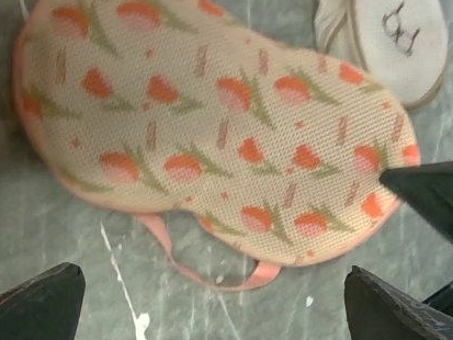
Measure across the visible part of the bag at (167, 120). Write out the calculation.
True size ≈ 32.0 cm
Opposite edges: (15, 46), (380, 224)
Apparent size = sqrt((380 - 15)^2 + (224 - 46)^2) = 406 px
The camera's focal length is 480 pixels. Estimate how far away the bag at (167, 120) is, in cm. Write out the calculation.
Depth = focal length * true size / apparent size = 480 * 32.0 / 406 = 37.8 cm
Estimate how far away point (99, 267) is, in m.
0.375
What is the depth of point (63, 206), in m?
0.362
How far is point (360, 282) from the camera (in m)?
0.131
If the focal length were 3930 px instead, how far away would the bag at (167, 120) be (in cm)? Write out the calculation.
Depth = focal length * true size / apparent size = 3930 * 32.0 / 406 = 309.8 cm
